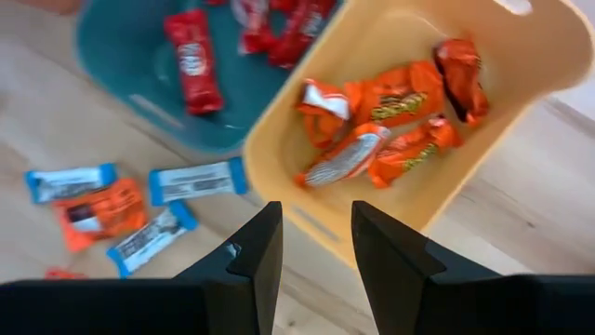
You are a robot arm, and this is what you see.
Can you tell me the distance from the gripper's fingers to the yellow bin at pixel (383, 33)?
A. 0.204 m
B. 0.585 m
C. 0.345 m
D. 0.120 m
A.
Left or right: where is the teal bin at pixel (126, 56) relative to the jaws?
A. left
B. right
A.
Forward gap along the tool axis between gripper tips and the teal bin at pixel (126, 56)?
A. 0.079 m
B. 0.162 m
C. 0.332 m
D. 0.038 m
B.
Find the gripper-frame vertical offset from the pointing axis to the teal bin at pixel (126, 56).
A. down by 0.054 m
B. up by 0.054 m
B.
